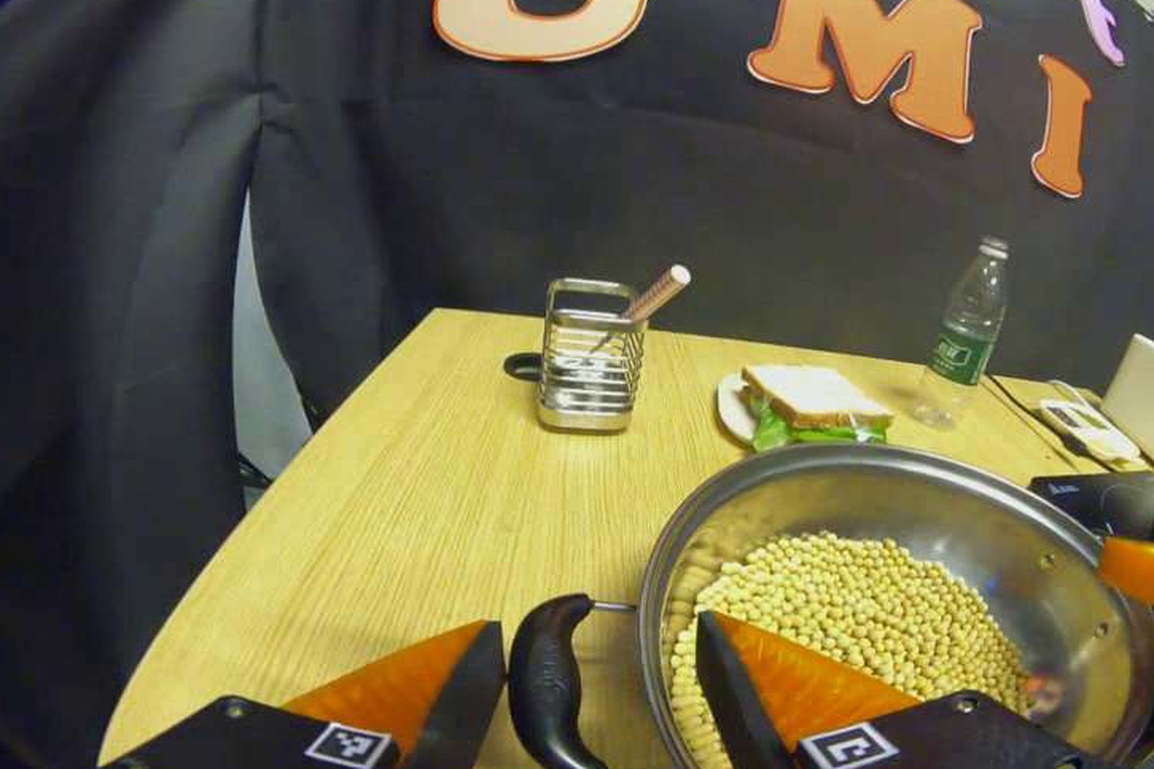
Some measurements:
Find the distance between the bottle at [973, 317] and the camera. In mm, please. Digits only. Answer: 386
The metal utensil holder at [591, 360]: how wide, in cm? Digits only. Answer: 7.2
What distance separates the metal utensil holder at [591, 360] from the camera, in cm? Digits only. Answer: 36.1
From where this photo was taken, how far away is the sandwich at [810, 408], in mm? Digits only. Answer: 360
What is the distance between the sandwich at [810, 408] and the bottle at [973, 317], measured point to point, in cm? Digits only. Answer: 22.1
